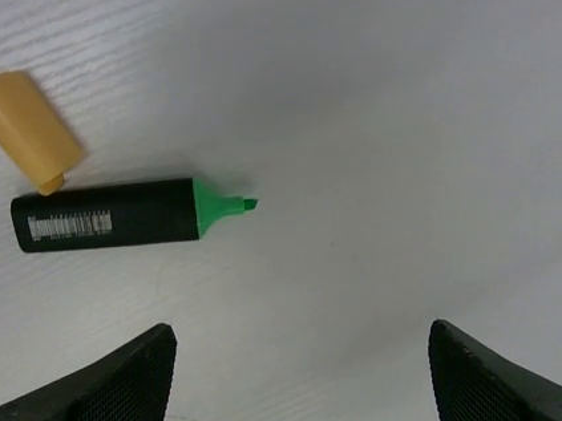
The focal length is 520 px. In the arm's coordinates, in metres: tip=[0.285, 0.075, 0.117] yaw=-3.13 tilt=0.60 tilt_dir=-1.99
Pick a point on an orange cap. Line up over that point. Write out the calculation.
Orange cap: pixel (11, 106)
Going straight down, the gripper lands at: (239, 233)
Gap right in the picture ≈ -0.083 m
Gap up in the picture ≈ 0.060 m
Picture right, in the arm's axes = (cos(yaw), sin(yaw)) = (cos(-3.13), sin(-3.13)) = (-1.000, -0.012)
Picture up, in the arm's axes = (-sin(yaw), cos(yaw)) = (0.012, -1.000)
Move = gap right × picture right + gap up × picture up = -0.083 × (-1.000, -0.012) + 0.060 × (0.012, -1.000) = (0.084, -0.059) m
Goal = tip + move = (0.285, 0.075) + (0.084, -0.059) = (0.369, 0.016) m
Length of the move = √(0.084² + (-0.059)²) = 0.103 m
Already lined up (within 0.02 m)? 0.103 ≥ 0.02, so no
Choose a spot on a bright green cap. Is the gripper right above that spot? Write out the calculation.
Bright green cap: pixel (211, 206)
Going straight down, the gripper lands at: (239, 233)
Gap right in the picture ≈ -0.013 m
Gap up in the picture ≈ 0.016 m
Picture right, in the arm's axes = (cos(yaw), sin(yaw)) = (cos(-3.13), sin(-3.13)) = (-1.000, -0.012)
Picture up, in the arm's axes = (-sin(yaw), cos(yaw)) = (0.012, -1.000)
Move = gap right × picture right + gap up × picture up = -0.013 × (-1.000, -0.012) + 0.016 × (0.012, -1.000) = (0.013, -0.016) m
Goal = tip + move = (0.285, 0.075) + (0.013, -0.016) = (0.298, 0.059) m
Length of the move = √(0.013² + (-0.016)²) = 0.021 m
Lined up (within 0.02 m)? 0.021 ≥ 0.02, so no
